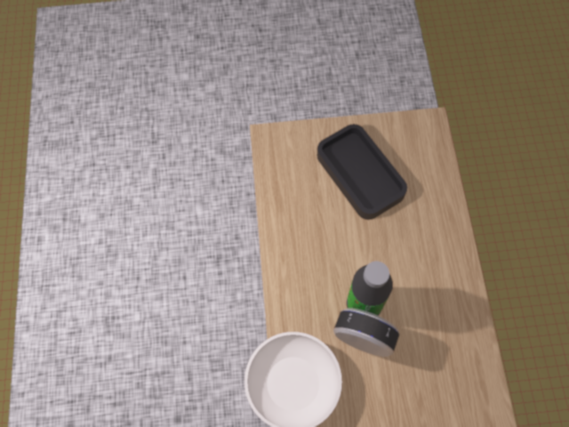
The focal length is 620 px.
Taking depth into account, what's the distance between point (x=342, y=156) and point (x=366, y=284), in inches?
11

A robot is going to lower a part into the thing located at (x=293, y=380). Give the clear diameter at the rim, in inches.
5

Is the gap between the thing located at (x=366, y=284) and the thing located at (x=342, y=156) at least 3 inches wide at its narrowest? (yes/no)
Yes

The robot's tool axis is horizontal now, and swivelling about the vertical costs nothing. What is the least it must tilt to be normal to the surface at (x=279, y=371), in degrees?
90

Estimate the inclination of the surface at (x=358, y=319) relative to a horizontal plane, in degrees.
22

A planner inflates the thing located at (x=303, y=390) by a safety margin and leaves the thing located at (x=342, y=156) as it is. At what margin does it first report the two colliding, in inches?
8

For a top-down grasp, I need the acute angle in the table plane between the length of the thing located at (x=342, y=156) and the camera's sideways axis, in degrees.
58

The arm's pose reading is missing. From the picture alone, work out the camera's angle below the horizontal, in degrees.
67

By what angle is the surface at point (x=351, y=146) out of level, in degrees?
0

